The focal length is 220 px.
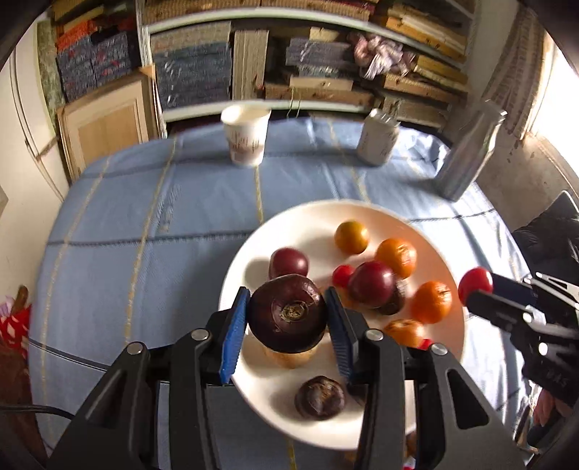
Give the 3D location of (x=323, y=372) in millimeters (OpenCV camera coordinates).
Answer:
(33, 119, 170)

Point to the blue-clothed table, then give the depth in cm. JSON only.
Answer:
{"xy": [144, 231], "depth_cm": 25.1}

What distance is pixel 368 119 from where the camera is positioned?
1.036ft

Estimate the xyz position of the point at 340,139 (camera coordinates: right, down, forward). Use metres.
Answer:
(0.108, -0.199, 0.406)

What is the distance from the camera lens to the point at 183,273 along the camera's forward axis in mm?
224

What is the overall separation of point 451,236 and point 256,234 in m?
0.302

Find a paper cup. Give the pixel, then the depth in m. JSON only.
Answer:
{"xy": [246, 135], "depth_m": 0.288}

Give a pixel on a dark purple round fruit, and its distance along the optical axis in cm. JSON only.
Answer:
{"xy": [287, 318], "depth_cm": 10.4}

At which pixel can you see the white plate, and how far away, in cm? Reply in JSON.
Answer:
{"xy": [311, 216], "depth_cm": 24.5}

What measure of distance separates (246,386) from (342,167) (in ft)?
1.111

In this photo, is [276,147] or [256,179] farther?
[276,147]

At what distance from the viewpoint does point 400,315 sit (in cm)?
20.3

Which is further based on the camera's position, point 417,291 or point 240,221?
point 240,221

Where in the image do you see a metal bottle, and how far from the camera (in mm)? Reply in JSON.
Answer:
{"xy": [468, 155], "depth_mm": 266}

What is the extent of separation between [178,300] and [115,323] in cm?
8.5

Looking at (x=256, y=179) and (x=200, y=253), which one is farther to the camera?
(x=256, y=179)

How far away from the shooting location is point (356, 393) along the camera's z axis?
14.3 centimetres

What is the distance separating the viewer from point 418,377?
0.061 metres

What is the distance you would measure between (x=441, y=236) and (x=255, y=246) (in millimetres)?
278

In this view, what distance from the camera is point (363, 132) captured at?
336mm

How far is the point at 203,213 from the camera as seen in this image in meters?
0.275

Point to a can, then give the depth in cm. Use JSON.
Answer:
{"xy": [376, 139], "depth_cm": 32.4}

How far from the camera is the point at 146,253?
23.3 cm
